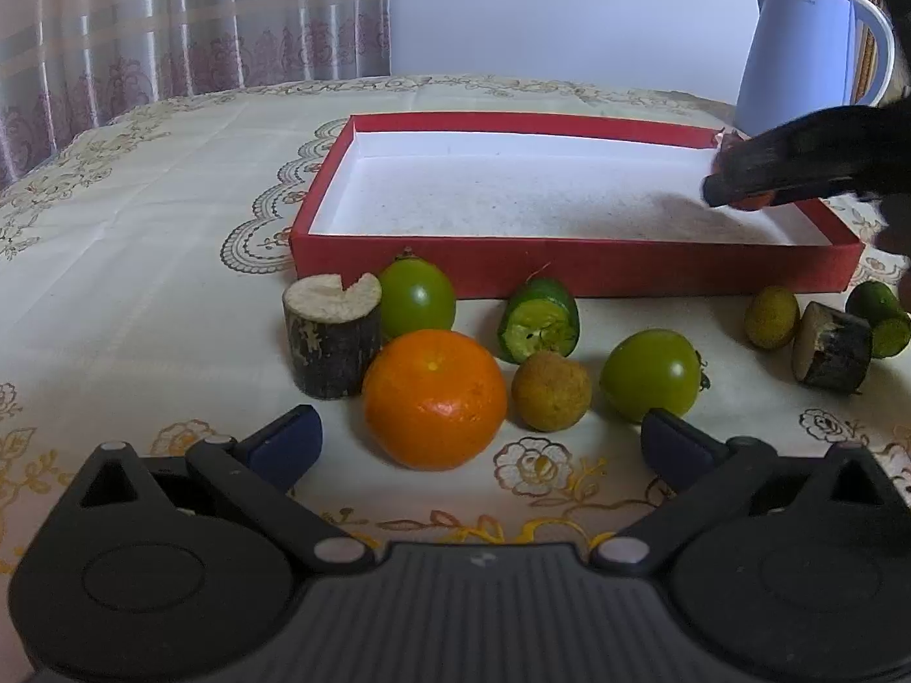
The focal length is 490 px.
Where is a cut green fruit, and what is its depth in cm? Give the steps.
Position in the image: (540, 317)
Opposite edges: (500, 325), (577, 313)
Size in the image = sqrt((577 - 500)^2 + (325 - 313)^2) = 78 px
Actual size: about 2.8 cm
Distance = focal length * actual size / size in the image = 490 * 2.8 / 78 = 17.6 cm
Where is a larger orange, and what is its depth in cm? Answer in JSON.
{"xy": [432, 390], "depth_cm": 13.0}
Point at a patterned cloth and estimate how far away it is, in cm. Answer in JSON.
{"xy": [132, 270], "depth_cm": 22.0}
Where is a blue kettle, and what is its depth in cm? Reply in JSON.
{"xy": [800, 67], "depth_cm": 43.6}
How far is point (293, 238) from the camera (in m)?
0.186
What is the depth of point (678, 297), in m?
0.223
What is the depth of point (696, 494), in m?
0.072
